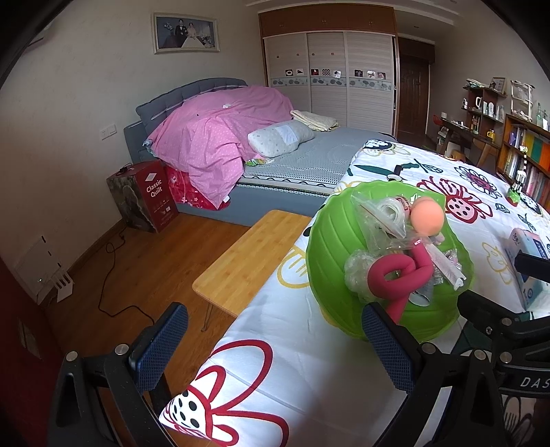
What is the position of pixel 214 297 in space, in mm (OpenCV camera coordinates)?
(-221, 194, 716)

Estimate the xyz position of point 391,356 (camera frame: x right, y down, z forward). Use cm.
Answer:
(4.9, 4.9, 7.2)

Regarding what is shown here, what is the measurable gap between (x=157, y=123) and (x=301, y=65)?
2.807 meters

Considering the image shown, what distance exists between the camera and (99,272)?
1.228m

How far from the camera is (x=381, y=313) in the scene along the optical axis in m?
0.093

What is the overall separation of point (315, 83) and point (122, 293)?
3.912 m

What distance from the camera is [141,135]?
143.8 centimetres

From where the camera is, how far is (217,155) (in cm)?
119.7

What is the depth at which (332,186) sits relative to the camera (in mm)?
1039

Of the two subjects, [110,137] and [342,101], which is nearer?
[110,137]

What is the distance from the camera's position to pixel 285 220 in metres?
1.020

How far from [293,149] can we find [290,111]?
0.997 meters

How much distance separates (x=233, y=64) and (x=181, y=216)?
246.6 centimetres

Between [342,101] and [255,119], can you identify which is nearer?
[255,119]

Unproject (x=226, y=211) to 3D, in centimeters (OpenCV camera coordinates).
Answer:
(-35.5, -21.4, 145.1)

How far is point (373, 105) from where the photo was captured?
8.824 feet

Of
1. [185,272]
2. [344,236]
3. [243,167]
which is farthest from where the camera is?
[243,167]

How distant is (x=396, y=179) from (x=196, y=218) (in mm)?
1543

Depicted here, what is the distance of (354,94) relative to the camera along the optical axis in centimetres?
270.9

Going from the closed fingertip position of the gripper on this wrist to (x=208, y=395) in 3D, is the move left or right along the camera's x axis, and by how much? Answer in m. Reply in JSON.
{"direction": "left", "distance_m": 0.056}

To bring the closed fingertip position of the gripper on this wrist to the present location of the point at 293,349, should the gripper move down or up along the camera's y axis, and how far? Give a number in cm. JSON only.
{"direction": "down", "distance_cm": 5.3}

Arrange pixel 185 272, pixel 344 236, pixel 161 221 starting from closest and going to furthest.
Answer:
1. pixel 344 236
2. pixel 185 272
3. pixel 161 221

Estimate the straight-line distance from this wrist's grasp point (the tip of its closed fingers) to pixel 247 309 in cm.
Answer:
7.5

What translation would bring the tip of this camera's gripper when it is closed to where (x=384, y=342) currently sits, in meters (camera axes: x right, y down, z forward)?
(0.049, 0.011, -0.051)

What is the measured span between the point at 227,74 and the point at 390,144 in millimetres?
2884

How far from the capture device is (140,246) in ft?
4.663
